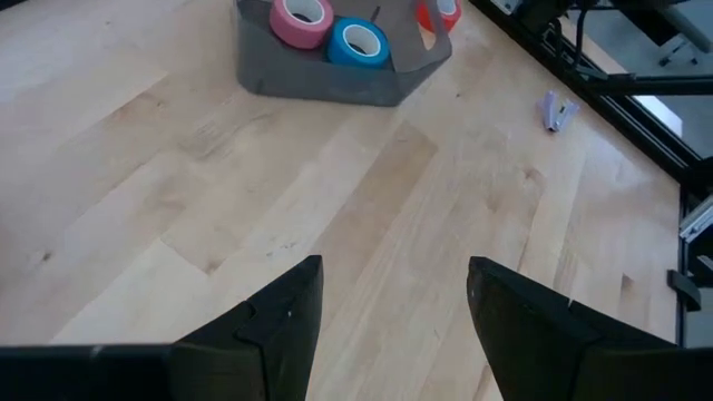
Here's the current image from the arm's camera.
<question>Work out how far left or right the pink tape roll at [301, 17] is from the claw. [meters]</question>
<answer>About 0.071 meters to the left, I think.</answer>
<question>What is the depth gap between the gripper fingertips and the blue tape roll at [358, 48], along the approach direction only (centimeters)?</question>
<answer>Around 33.4 centimeters forward.</answer>
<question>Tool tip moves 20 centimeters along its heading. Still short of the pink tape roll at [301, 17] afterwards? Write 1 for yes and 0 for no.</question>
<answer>1</answer>
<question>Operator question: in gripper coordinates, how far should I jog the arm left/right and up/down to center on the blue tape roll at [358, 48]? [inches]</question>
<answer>You'd move 0.5 inches to the left and 3.2 inches up.</answer>
